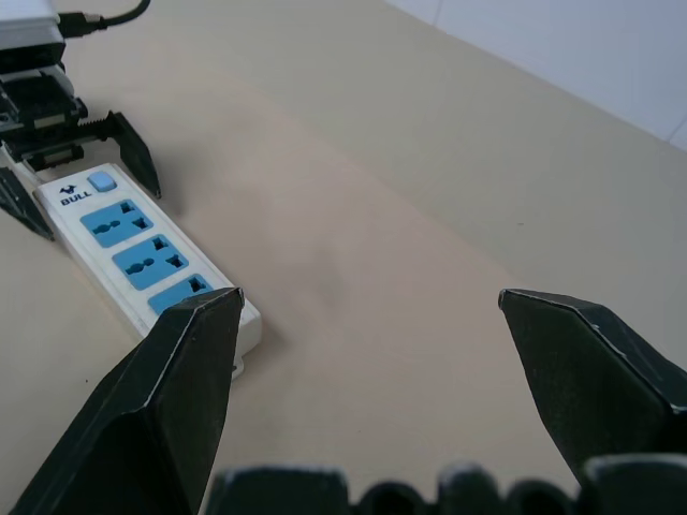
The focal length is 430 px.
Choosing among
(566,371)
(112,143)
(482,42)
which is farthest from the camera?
(482,42)

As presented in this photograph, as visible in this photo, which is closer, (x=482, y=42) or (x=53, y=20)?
(x=53, y=20)

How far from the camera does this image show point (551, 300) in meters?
0.08

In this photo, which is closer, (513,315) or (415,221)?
(513,315)

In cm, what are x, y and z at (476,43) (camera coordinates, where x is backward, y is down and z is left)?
(-66.1, -33.6, -21.8)

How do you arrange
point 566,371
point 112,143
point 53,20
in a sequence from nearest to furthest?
point 566,371
point 53,20
point 112,143

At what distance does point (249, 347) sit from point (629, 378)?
216 mm

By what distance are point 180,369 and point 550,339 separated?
2.69 inches

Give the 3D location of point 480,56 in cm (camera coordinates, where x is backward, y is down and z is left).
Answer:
(-66.2, -31.6, -22.5)

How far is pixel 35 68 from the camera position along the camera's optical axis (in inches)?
10.56

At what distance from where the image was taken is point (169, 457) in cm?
6.2

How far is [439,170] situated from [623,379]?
377 mm

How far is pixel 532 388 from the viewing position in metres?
0.09

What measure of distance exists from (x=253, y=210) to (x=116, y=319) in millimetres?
128

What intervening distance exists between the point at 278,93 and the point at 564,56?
1.356 ft

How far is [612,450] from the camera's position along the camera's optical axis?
0.218 ft

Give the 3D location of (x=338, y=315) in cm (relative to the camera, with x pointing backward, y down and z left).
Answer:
(-28.3, 4.0, -0.1)

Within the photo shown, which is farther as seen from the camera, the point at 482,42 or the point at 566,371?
the point at 482,42

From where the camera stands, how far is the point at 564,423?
7.9 cm

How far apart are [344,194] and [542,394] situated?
297mm

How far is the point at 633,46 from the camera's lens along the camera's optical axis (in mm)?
529

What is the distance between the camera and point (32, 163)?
0.30m

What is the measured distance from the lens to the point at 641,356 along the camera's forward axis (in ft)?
0.21
